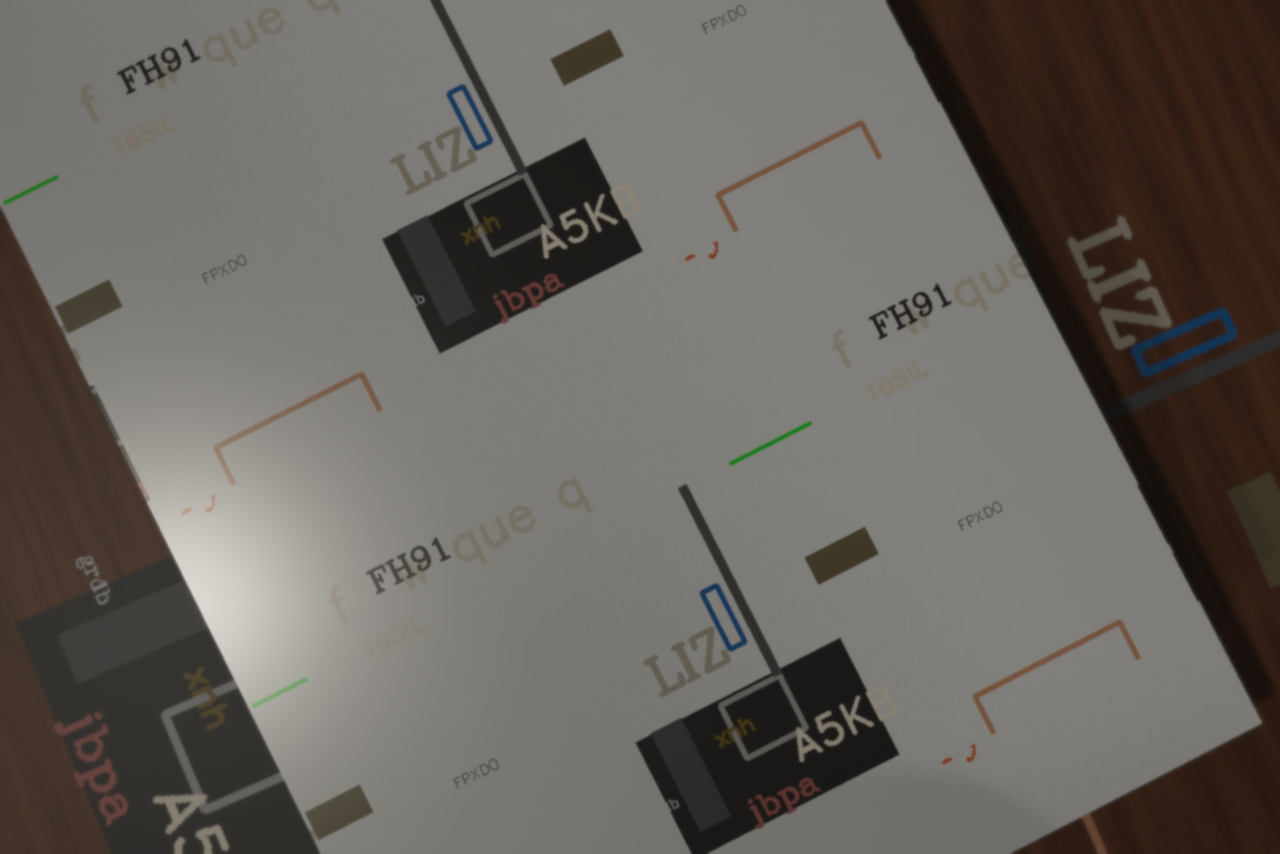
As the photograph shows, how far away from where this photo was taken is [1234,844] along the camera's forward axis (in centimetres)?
32.4

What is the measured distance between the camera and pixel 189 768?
0.32m

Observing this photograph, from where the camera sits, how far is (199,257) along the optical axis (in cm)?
29.5

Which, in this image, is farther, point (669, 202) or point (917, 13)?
point (917, 13)

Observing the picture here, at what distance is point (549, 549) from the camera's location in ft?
0.96

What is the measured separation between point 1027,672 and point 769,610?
4.8 centimetres

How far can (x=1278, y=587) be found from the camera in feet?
1.07

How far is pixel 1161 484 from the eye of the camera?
0.33m

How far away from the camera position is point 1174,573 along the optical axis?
0.29m

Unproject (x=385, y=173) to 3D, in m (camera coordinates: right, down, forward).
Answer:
(-0.046, -0.046, 0.295)

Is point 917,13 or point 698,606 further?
point 917,13

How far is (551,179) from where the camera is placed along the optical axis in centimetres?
29.6

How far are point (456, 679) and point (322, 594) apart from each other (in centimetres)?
2.8

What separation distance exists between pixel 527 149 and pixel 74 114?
0.271 feet

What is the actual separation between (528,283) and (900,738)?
10.6cm

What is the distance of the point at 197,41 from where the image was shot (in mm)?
296

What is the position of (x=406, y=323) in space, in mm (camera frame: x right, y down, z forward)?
(-42, -19, 294)

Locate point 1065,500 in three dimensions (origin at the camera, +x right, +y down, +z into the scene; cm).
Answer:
(7.7, 1.3, 29.4)

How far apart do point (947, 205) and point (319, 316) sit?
0.379 feet

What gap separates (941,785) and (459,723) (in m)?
0.09
